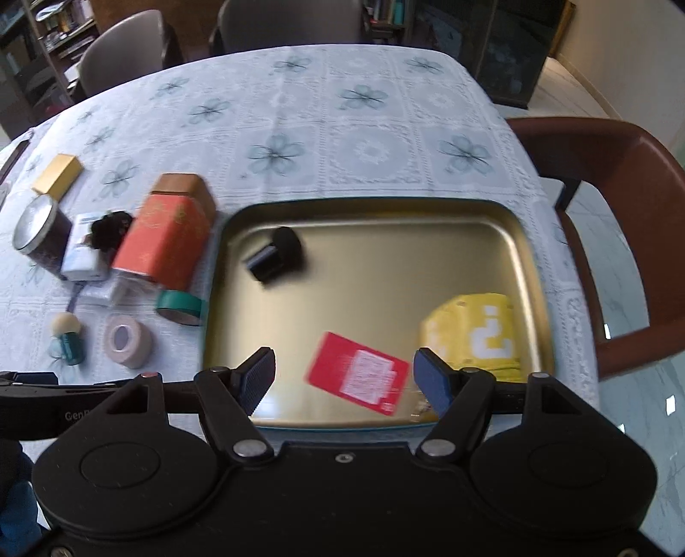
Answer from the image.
Where along the depth axis is the gold tray located at (385, 205), counting from the camera? Write "NOT_FOUND" for anything that's not in the picture. Answer: around 31.2 centimeters
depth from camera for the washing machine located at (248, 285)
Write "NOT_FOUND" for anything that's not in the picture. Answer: NOT_FOUND
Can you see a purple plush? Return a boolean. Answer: false
